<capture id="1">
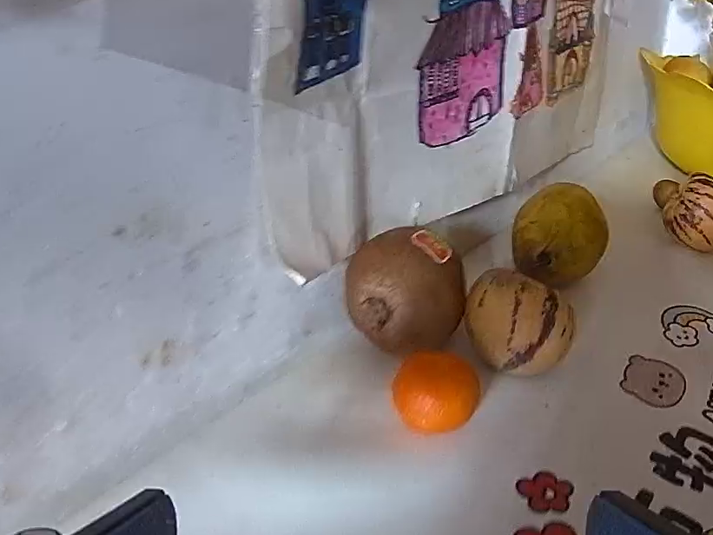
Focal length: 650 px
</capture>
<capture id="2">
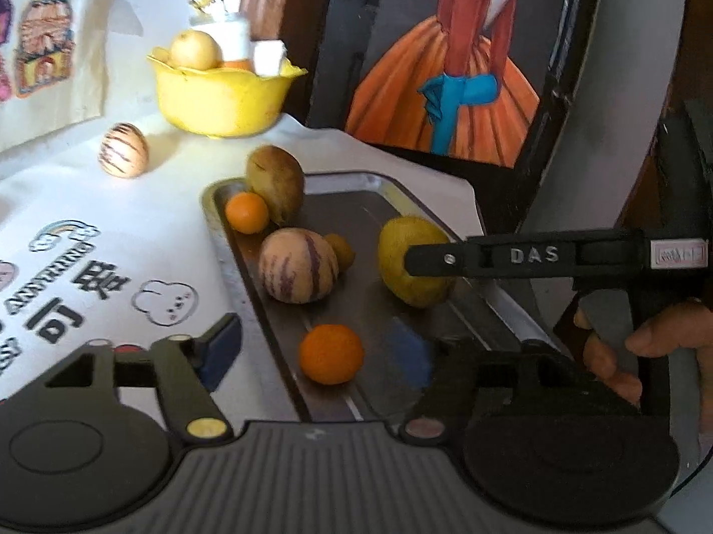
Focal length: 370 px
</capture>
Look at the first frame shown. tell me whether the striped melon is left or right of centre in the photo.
right
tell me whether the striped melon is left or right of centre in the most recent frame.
left
